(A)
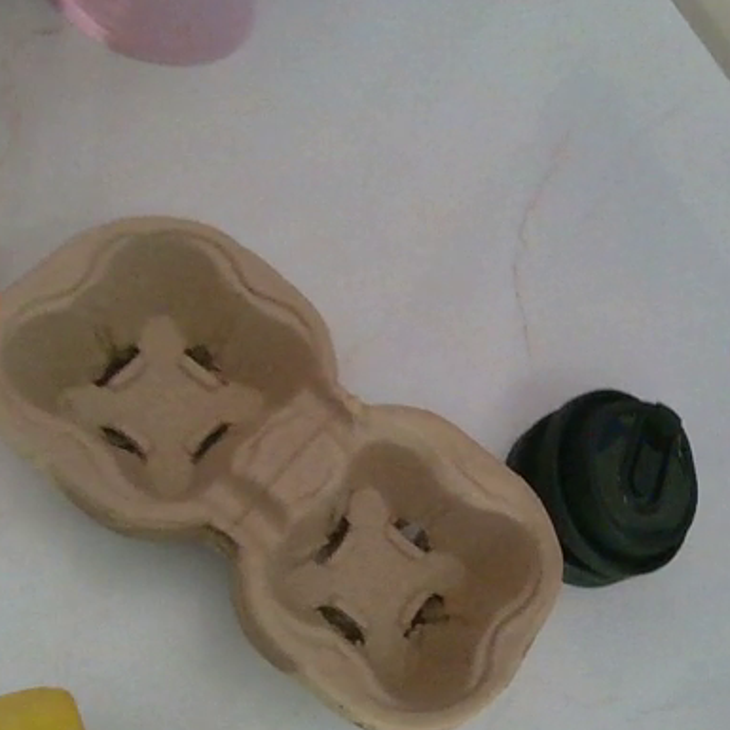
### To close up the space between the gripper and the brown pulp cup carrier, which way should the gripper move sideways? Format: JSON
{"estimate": "left"}

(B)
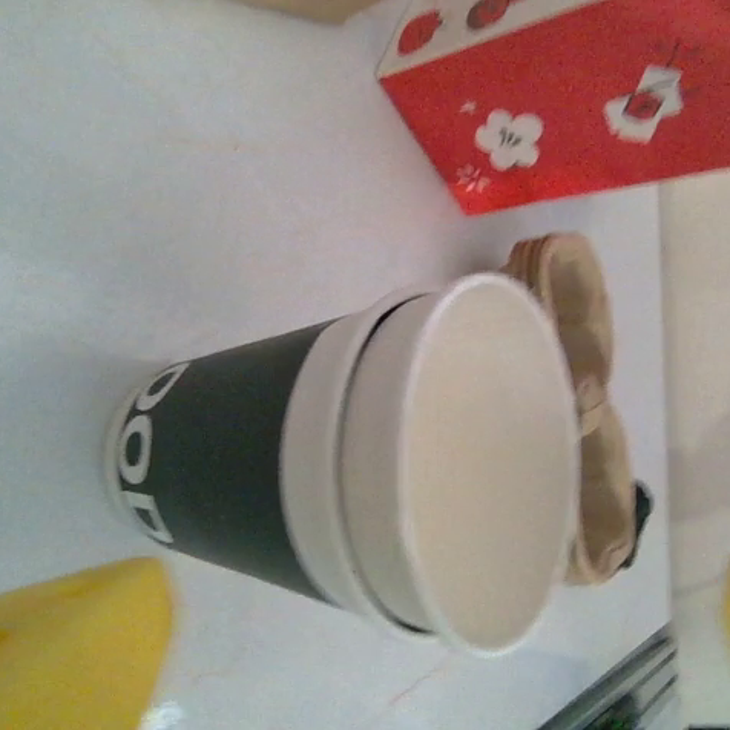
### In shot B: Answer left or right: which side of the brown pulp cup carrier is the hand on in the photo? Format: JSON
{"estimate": "left"}

